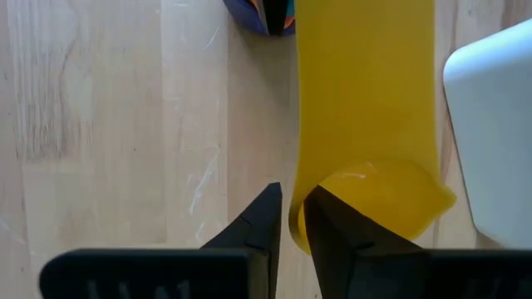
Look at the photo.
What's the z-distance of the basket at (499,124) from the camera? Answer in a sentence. That's 19.1 cm.
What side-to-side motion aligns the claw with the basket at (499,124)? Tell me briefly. About 15.5 cm right, I think.
